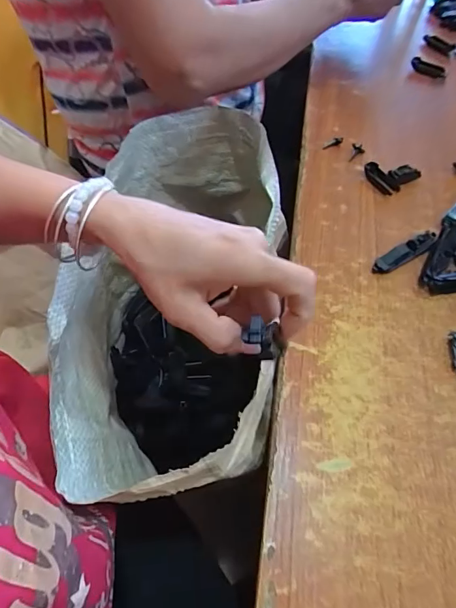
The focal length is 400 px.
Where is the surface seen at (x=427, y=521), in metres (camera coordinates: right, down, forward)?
(0.148, 0.161, 0.297)

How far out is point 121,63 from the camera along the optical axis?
484 mm

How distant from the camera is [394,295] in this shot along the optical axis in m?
0.399

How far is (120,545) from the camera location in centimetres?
37.9

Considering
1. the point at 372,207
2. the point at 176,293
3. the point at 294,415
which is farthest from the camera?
the point at 372,207

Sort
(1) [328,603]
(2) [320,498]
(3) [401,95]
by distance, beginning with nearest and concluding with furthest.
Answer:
(1) [328,603]
(2) [320,498]
(3) [401,95]

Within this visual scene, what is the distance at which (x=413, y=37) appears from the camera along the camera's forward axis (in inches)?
25.83

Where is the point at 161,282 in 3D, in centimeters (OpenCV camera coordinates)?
(-3.7, -1.2, 21.9)

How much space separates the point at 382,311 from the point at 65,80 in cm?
49.2

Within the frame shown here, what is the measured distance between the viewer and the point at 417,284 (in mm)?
404

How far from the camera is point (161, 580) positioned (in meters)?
0.371

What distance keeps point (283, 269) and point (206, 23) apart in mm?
321

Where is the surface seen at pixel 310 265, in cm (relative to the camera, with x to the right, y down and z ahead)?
(8.6, -4.1, 41.7)

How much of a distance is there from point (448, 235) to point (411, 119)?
8.36 inches

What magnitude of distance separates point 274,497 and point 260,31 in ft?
1.468

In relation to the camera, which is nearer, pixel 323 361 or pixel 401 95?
pixel 323 361

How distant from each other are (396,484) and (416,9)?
806 millimetres

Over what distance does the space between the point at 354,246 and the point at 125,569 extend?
1.265ft

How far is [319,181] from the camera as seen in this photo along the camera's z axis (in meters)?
0.482

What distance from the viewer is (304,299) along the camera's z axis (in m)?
0.216

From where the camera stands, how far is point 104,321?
0.543 meters

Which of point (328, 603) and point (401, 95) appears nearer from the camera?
point (328, 603)

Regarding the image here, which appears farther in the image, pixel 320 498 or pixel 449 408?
pixel 449 408
